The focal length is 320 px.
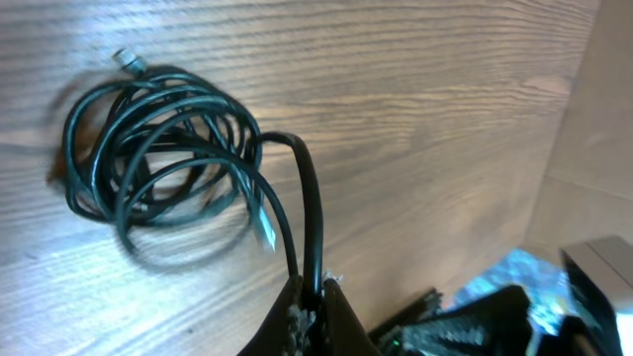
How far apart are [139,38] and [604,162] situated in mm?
864

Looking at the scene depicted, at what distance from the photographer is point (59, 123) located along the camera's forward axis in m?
0.189

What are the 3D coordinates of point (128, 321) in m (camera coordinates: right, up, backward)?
(-0.153, -0.116, -0.257)

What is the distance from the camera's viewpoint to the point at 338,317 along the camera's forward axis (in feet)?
0.220

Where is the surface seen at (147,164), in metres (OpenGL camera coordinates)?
(-0.120, 0.010, -0.226)

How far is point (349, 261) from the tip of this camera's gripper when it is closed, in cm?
32.4

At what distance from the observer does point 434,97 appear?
15.75 inches

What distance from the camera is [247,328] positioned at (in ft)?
1.116

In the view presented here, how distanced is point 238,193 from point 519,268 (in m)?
0.902

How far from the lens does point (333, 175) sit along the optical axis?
13.42 inches

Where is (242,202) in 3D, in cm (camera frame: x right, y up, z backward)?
(-6.6, -2.1, -28.4)

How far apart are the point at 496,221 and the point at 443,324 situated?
0.556 meters

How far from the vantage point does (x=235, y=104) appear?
0.240 metres

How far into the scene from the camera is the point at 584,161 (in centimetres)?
70.2

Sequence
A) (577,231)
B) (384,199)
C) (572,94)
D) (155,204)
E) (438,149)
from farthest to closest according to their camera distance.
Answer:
(577,231) > (572,94) > (438,149) > (384,199) > (155,204)

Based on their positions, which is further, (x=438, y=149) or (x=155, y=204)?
(x=438, y=149)

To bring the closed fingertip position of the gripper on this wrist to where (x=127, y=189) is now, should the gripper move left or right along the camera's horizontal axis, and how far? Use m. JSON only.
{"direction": "left", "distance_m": 0.125}

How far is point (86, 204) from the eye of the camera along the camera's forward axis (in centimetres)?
21.1

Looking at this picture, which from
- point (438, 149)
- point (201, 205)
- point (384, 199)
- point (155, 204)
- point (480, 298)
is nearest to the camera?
point (480, 298)

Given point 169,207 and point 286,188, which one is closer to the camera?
point 169,207

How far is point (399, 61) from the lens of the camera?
1.122 ft

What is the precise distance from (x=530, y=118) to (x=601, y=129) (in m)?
0.203

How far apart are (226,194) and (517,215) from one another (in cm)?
73.2

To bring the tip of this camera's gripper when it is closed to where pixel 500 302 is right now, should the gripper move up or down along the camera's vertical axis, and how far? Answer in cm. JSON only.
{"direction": "down", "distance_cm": 4.3}

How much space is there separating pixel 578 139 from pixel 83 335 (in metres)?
0.906

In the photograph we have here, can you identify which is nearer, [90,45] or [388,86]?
[90,45]

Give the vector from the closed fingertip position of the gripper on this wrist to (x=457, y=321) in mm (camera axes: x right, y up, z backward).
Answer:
(89, -57, -106)
